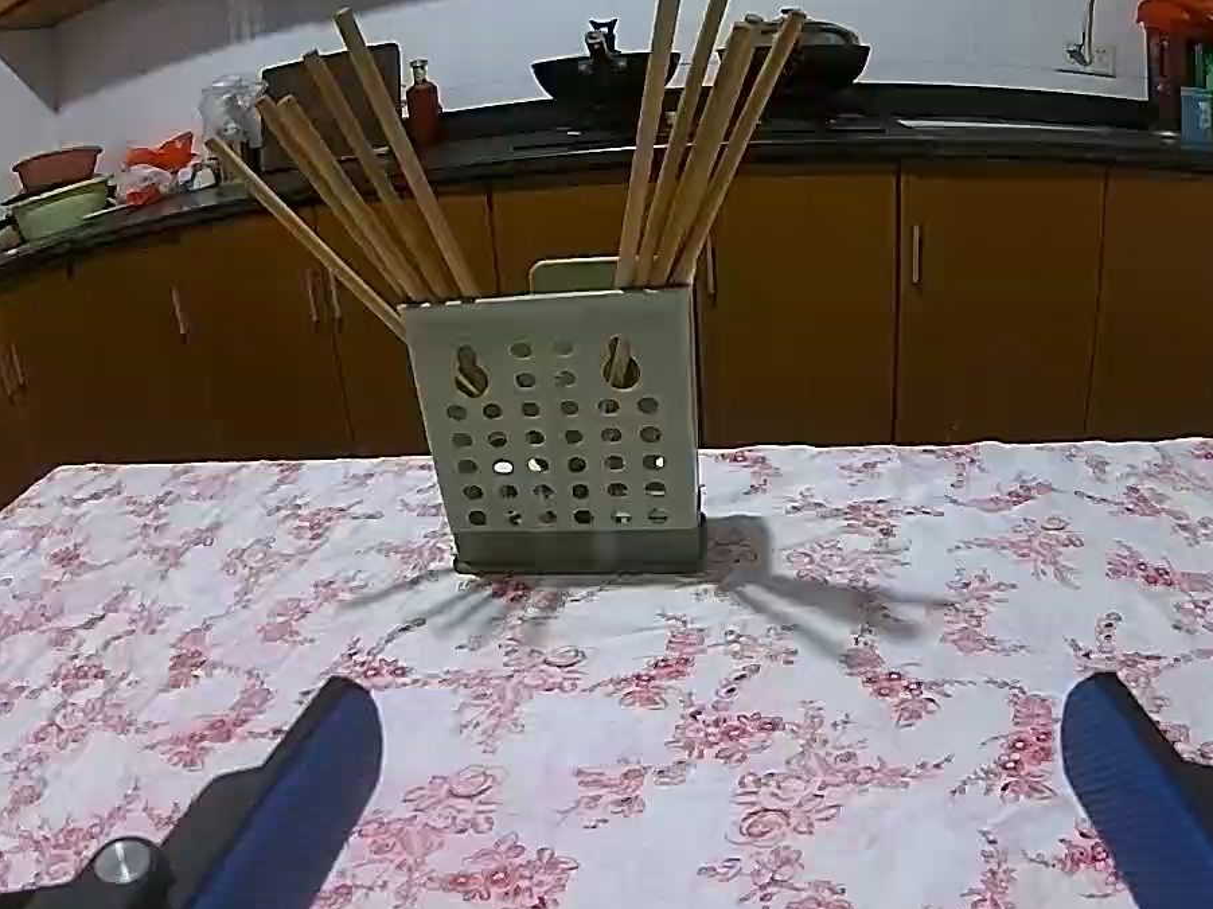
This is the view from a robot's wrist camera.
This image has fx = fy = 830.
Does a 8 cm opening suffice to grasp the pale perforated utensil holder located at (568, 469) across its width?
no
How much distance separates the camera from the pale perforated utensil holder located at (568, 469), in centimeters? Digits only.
38.7
